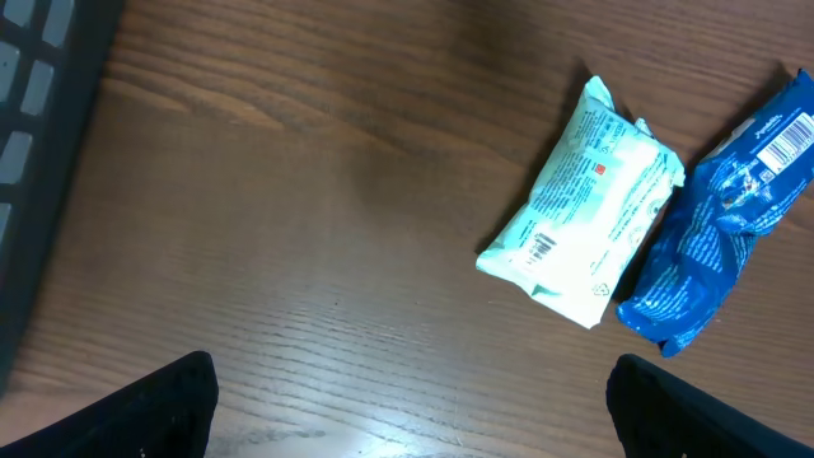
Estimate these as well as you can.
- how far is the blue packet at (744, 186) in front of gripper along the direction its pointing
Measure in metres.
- 0.160 metres more.
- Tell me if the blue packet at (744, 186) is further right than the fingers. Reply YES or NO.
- YES
